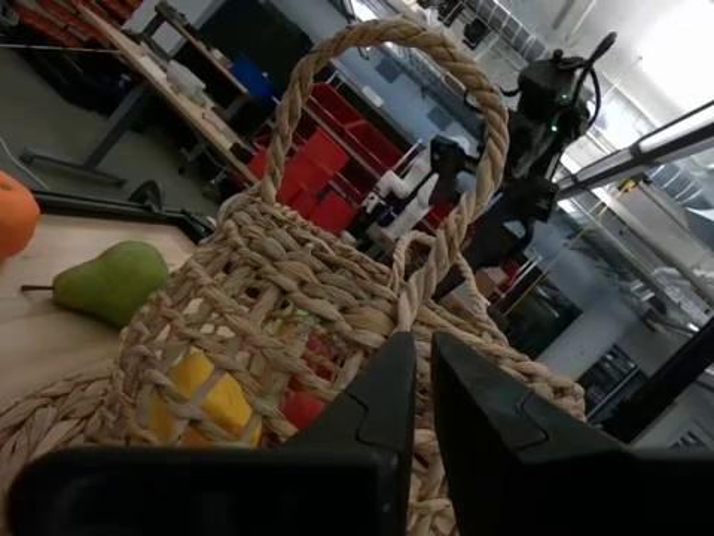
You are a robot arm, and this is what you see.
lens-to-spot at pixel x=57, y=97 distance: 322 cm
the spot at pixel x=458, y=383 / the spot at pixel x=426, y=81 distance: 428 cm
lens-to-spot at pixel x=34, y=119 distance: 269 cm
